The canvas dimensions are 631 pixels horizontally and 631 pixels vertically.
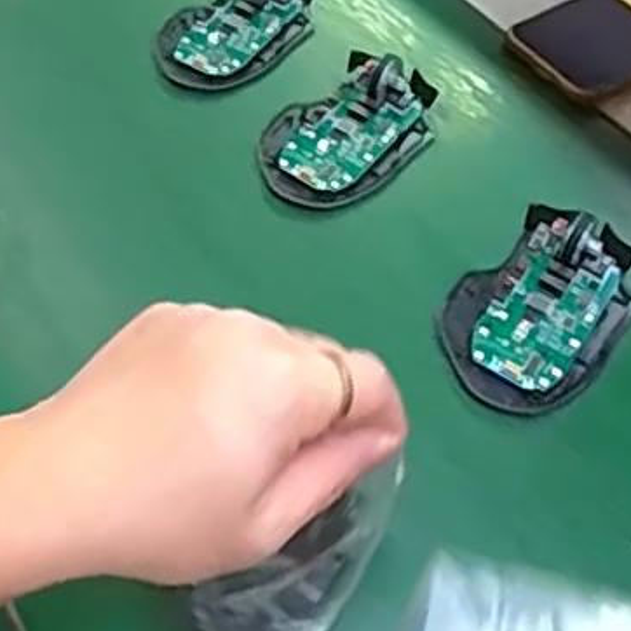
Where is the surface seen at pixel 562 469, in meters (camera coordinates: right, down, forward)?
(0.108, 0.065, 0.451)

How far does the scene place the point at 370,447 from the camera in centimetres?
34.3

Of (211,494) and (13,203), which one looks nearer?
(211,494)

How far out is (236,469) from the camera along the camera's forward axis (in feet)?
1.01

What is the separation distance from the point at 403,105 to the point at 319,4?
0.10m

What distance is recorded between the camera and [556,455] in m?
0.46

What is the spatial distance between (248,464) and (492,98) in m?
0.33

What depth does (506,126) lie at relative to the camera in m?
0.55

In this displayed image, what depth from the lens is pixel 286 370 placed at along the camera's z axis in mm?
309

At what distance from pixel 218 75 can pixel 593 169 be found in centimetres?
21.9

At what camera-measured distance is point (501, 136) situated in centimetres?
54.7

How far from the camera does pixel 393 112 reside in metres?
0.55

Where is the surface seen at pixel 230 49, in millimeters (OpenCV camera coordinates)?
(-51, -159, 571)

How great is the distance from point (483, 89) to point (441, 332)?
169 mm

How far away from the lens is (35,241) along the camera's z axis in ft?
1.65

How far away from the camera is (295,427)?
312mm

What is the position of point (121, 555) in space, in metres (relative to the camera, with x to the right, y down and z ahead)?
(-0.057, 0.069, 0.301)

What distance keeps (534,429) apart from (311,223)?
149 millimetres

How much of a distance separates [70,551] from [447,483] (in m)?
0.18

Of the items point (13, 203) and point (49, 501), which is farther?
point (13, 203)
